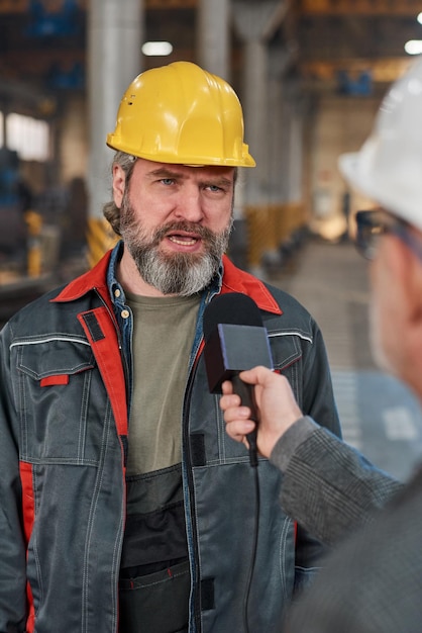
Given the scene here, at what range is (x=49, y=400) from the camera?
216cm

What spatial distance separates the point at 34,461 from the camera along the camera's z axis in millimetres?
2156

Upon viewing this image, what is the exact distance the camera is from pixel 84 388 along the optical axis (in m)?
2.16

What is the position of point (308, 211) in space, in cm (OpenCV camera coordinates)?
(467, -500, 4091)

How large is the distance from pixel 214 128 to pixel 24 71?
27.5m

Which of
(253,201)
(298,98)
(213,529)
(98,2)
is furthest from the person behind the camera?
(298,98)

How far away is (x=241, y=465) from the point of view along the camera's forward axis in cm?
213

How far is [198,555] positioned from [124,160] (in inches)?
44.0

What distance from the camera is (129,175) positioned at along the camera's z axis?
7.99ft

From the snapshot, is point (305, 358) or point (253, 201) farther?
point (253, 201)

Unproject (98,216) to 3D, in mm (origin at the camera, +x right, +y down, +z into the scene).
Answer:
(-1270, -1122, 9633)

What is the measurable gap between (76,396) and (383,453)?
16.6 feet

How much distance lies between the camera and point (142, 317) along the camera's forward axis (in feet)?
7.54

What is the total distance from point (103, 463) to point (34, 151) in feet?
84.9

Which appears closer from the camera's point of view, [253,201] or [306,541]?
[306,541]

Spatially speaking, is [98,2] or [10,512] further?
[98,2]

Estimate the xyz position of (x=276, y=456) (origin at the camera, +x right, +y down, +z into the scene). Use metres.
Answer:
(0.11, 0.24, 1.44)

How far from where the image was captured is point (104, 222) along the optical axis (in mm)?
9172

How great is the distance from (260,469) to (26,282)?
1317 centimetres

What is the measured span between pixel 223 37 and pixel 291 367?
12.2 m

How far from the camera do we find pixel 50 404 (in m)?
2.16

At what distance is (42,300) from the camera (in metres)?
2.32

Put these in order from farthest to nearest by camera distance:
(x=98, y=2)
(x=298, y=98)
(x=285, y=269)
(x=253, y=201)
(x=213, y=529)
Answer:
1. (x=298, y=98)
2. (x=285, y=269)
3. (x=253, y=201)
4. (x=98, y=2)
5. (x=213, y=529)
